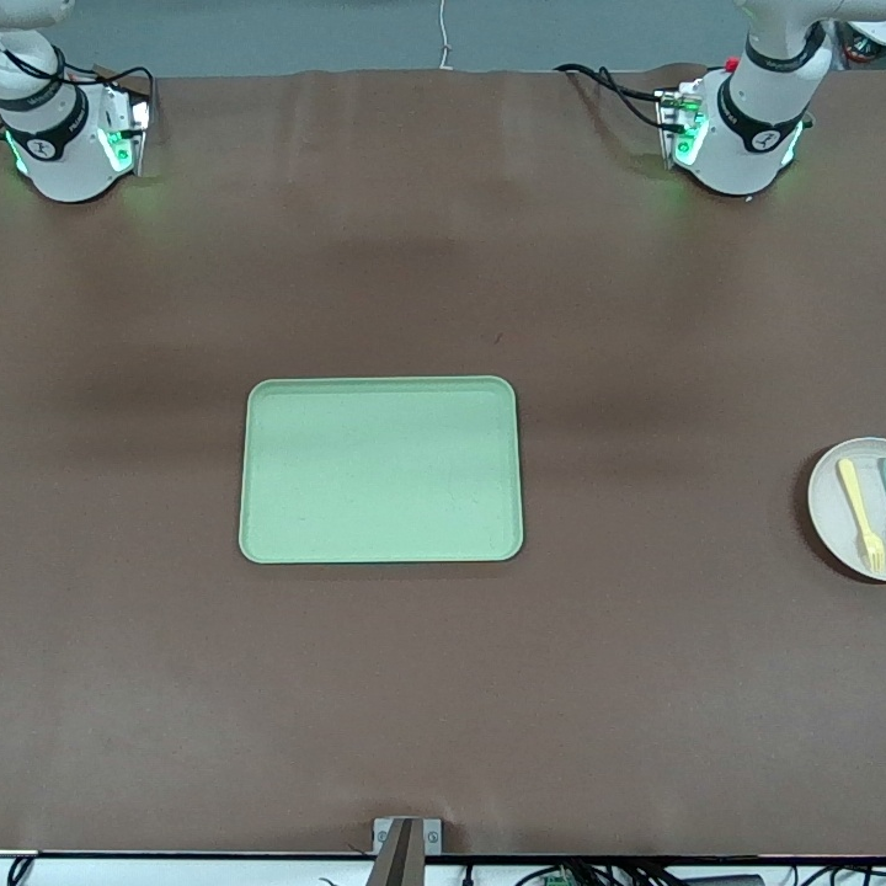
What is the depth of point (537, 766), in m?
0.99
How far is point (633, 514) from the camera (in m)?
1.10
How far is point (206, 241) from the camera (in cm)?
127.9
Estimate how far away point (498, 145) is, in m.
1.32
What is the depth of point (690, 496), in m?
1.11
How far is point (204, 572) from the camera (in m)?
1.09
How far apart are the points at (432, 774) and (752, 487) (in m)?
0.58
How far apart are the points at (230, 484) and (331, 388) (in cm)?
19.9
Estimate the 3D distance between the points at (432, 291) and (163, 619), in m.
0.61
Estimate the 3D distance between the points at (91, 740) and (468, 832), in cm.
47.8
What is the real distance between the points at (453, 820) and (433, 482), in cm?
42.4
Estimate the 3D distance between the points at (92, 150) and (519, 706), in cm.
102.3
